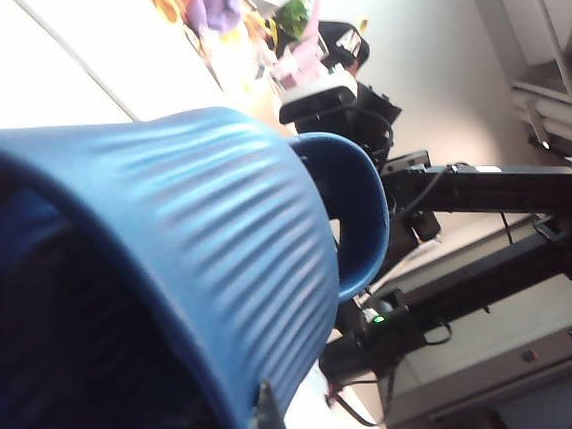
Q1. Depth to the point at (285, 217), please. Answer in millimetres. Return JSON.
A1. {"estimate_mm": 114}

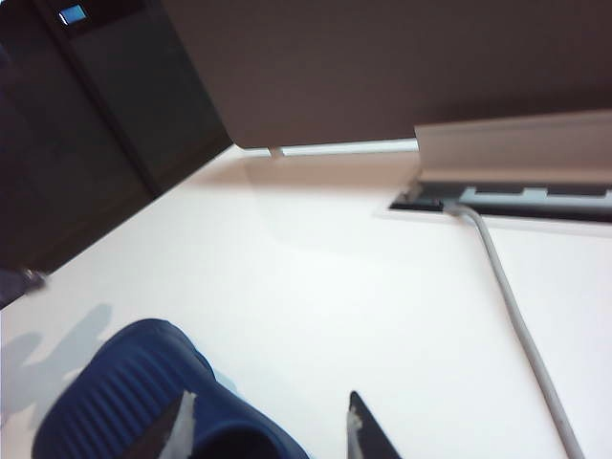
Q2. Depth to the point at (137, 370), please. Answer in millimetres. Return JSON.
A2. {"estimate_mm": 228}

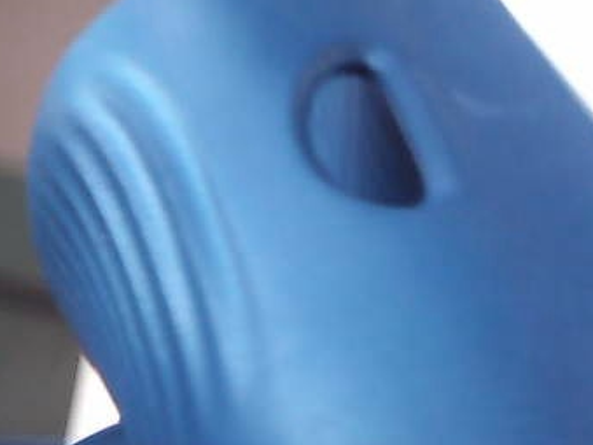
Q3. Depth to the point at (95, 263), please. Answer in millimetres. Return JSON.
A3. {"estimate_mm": 114}

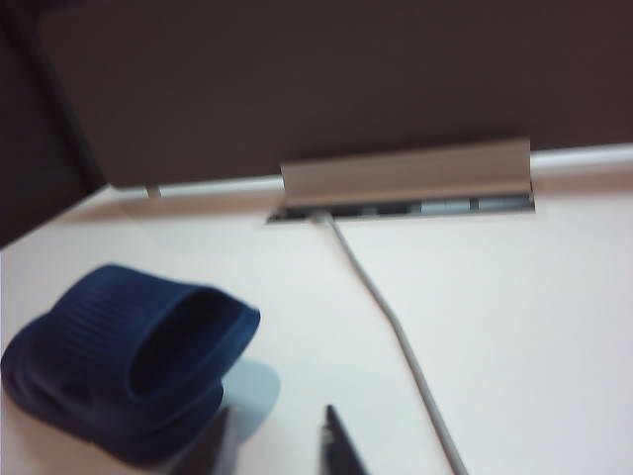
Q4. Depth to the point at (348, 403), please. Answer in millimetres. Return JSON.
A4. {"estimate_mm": 341}

